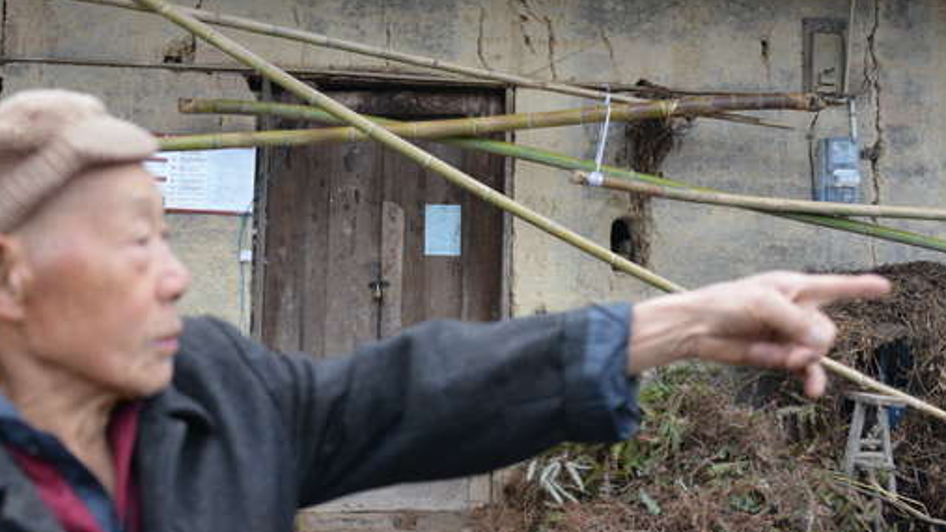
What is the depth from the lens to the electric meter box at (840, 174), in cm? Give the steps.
Edge pixels: (837, 136), (837, 202)
Physical span across the view: about 34.5 cm
Span in the image = 202 - 136 = 66 px
Focal length: about 1080 px
Depth = focal length * physical span / span in the image = 1080 * 34.5 / 66 = 564.5 cm
